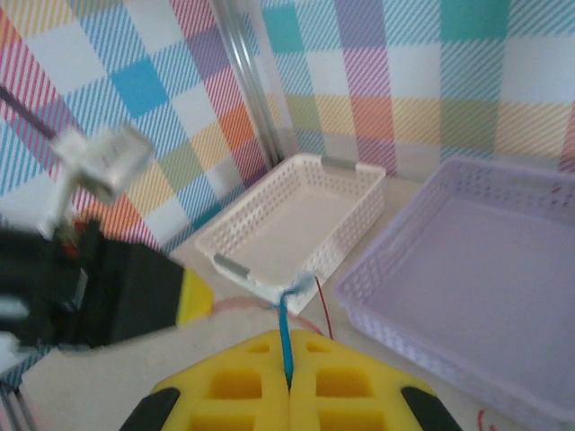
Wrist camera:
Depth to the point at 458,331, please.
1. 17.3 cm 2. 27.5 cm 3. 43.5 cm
3. 43.5 cm
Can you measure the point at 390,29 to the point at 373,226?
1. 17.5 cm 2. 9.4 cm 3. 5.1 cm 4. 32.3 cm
4. 32.3 cm
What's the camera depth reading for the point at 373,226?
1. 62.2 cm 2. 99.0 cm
1. 62.2 cm
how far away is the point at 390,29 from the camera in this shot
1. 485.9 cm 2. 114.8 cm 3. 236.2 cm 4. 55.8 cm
4. 55.8 cm
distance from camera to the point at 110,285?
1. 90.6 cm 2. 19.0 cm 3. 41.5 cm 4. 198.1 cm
2. 19.0 cm
